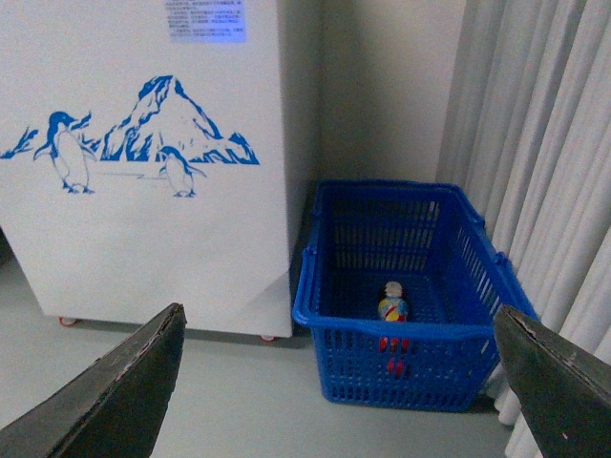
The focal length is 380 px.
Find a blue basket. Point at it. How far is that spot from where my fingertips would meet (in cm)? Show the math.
Where the fingertips would meet: pixel (335, 318), depth ~ 10.0 cm
Blue basket: pixel (458, 364), depth ~ 59.9 cm
Ahead = object depth - fingertip depth = 59.9 - 10.0 = 49.9 cm
Right of the fingertips ~ 23.4 cm
Down from the fingertips ~ 18.4 cm
Straight-line distance = sqrt(ahead**2 + right**2 + down**2) = sqrt(49.9**2 + 23.4**2 + 18.4**2) = 58.1 cm
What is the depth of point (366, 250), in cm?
94.0
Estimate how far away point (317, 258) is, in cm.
69.9
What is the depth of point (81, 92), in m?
0.53
